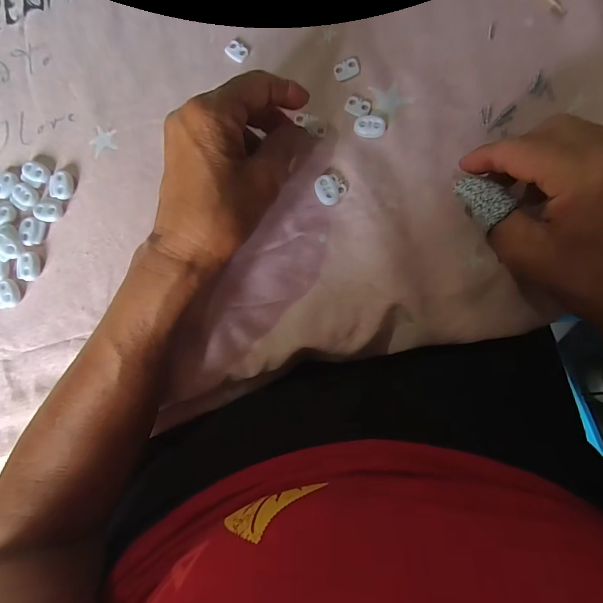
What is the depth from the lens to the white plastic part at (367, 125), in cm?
27.2
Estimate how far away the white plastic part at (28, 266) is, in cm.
28.5
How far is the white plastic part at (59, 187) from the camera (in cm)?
29.0
